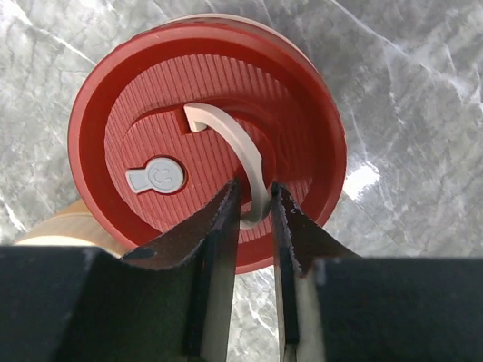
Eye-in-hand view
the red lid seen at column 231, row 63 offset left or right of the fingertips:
Left by 0.4 inches.
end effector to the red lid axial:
1.3 inches.
